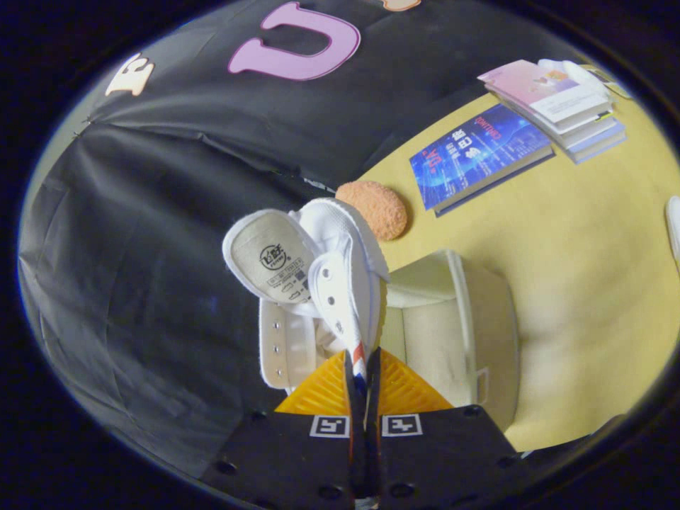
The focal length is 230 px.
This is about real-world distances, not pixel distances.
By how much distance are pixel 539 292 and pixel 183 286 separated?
76.8cm

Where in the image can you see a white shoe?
[319, 283]

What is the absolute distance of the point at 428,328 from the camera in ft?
1.205

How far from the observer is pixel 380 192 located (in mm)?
468

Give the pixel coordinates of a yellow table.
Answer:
(585, 283)

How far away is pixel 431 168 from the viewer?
0.420 m

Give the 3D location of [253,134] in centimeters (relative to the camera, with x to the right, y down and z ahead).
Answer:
(-30.5, -46.8, 65.6)

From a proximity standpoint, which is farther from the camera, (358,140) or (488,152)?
(358,140)

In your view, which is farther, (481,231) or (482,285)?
(481,231)

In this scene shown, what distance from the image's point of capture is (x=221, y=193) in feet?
2.175

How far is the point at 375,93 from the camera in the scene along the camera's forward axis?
49.9 centimetres

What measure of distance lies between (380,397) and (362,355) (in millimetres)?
32

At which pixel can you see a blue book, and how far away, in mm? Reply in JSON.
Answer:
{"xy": [479, 156], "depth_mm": 322}

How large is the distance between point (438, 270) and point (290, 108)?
2.245 ft

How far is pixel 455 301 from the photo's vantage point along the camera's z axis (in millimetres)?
338

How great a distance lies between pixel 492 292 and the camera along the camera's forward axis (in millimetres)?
209

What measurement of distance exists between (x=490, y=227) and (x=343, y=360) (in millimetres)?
337

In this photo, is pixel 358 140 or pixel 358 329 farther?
pixel 358 140

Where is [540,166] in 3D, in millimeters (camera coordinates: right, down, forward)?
(318, -174, 246)

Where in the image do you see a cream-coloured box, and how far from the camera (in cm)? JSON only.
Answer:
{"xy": [465, 326], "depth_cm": 15.1}

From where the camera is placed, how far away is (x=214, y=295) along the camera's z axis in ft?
1.867
